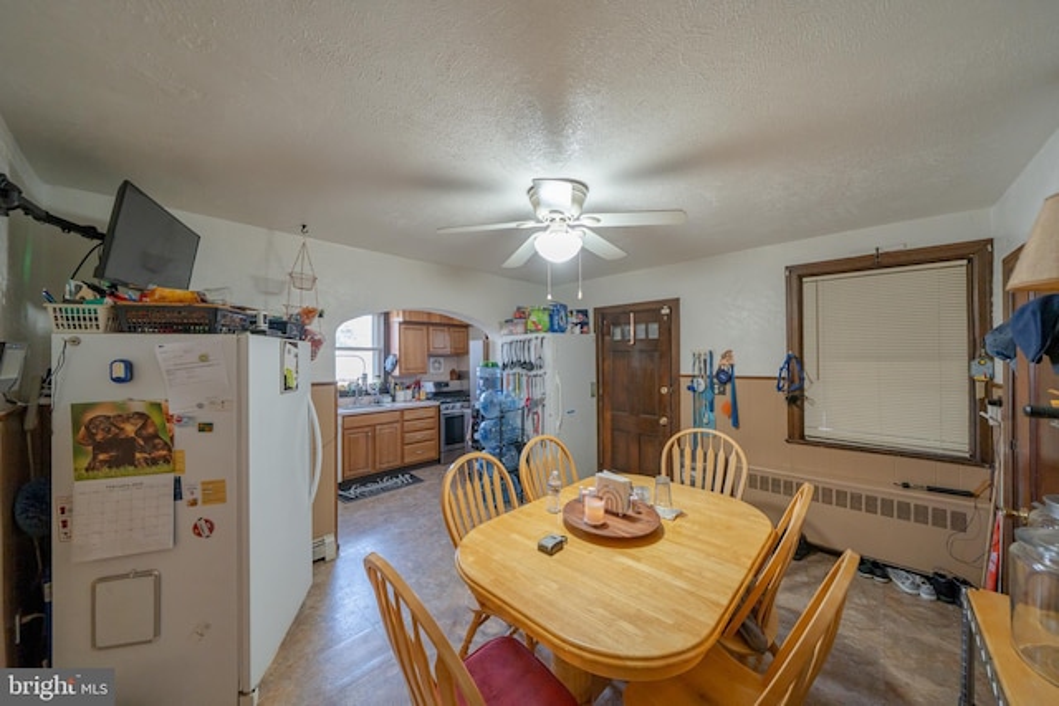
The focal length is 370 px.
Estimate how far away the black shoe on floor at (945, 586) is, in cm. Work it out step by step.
Edges: (927, 580), (958, 580)
True size ≈ 18.7 cm
Size in pixels = 958 - 927 = 31 px
Depth = focal length · true size / size in pixels = 370 · 18.7 / 31 = 223.2 cm
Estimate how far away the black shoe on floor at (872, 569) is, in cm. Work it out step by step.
Edges: (858, 568), (890, 578)
True size ≈ 22.3 cm
Size in pixels = √((890 - 858)² + (578 - 568)²) = 34 px
Depth = focal length · true size / size in pixels = 370 · 22.3 / 34 = 242.7 cm
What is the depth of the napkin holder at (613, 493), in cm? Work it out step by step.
Edges: (613, 472), (613, 513)
True size ≈ 18.8 cm
Size in pixels = 513 - 472 = 41 px
Depth = focal length · true size / size in pixels = 370 · 18.8 / 41 = 169.7 cm
